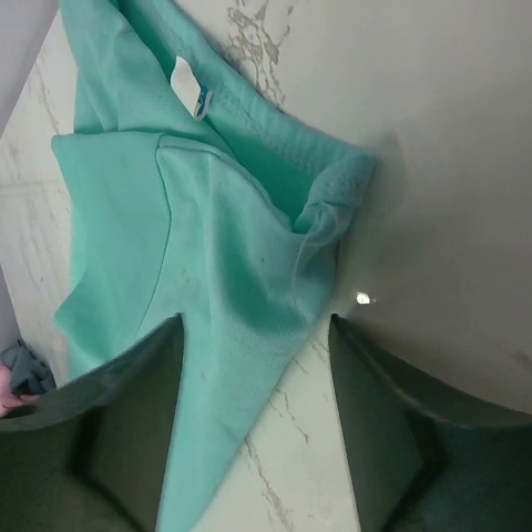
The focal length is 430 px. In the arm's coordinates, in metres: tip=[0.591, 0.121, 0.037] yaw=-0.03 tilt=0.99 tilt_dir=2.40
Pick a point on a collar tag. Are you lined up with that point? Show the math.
Collar tag: pixel (192, 93)
Where the gripper would land if lowered straight down: (271, 322)
Offset right in the picture ≈ -0.049 m
Offset up in the picture ≈ 0.080 m
Picture right, in the arm's axes = (cos(yaw), sin(yaw)) = (cos(-0.03), sin(-0.03)) = (1.000, -0.030)
Picture up, in the arm's axes = (-sin(yaw), cos(yaw)) = (0.030, 1.000)
Move = offset right × picture right + offset up × picture up = -0.049 × (1.000, -0.030) + 0.080 × (0.030, 1.000) = (-0.047, 0.081) m
Goal = tip + move = (0.591, 0.121) + (-0.047, 0.081) = (0.544, 0.202) m
Distance to move = √((-0.047)² + 0.081²) = 0.094 m
Lined up (within 0.02 m)? 0.094 ≥ 0.02, so no
